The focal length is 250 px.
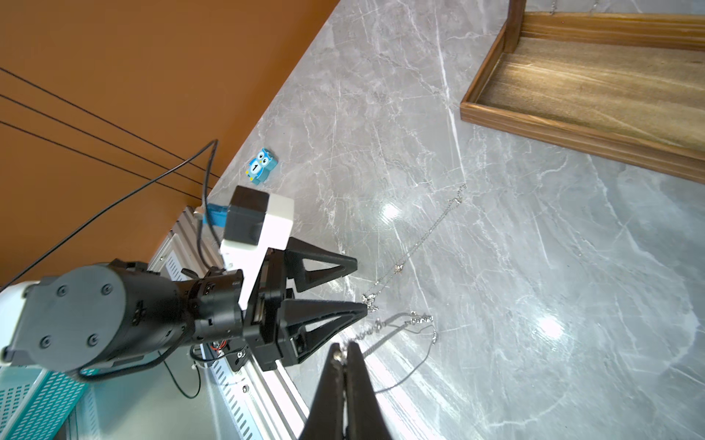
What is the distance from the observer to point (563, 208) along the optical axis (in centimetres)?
29.7

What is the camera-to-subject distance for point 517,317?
287 millimetres

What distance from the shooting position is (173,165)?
0.59 meters

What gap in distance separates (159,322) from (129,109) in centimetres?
49.5

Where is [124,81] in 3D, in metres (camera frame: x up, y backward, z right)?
(0.233, -0.461, -0.412)

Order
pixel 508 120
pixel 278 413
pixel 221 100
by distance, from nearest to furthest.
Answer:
pixel 508 120 < pixel 278 413 < pixel 221 100

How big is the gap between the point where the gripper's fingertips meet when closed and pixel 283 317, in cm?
11.8

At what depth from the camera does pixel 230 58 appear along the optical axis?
0.55 meters

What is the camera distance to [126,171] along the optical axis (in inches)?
20.92

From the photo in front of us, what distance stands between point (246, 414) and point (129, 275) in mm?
362

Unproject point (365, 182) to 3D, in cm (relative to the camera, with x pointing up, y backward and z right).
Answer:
(5.3, -43.1, 3.6)

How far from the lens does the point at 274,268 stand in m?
0.24

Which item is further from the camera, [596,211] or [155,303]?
[596,211]

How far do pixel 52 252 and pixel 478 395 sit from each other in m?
0.81

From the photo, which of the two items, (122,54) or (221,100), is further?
(221,100)

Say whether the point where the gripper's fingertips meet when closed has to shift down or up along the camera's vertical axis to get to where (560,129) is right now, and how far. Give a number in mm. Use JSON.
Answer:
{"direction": "up", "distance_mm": 144}

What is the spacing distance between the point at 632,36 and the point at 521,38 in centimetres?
12.0

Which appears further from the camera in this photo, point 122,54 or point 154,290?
point 122,54

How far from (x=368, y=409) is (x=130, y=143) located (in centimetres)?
66.1

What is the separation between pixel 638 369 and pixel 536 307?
86 mm

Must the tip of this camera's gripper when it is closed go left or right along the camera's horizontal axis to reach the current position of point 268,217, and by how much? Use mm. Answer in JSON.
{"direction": "left", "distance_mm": 56}

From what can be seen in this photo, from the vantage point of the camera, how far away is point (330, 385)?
0.235 ft

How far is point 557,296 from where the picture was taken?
0.907ft

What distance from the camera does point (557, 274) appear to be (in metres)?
0.28

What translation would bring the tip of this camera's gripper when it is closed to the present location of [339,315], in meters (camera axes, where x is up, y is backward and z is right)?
(-0.036, -0.132, -0.005)

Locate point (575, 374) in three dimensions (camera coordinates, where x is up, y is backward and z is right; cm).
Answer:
(-15.4, -25.4, 23.7)

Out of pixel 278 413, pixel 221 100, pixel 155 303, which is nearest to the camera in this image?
pixel 155 303
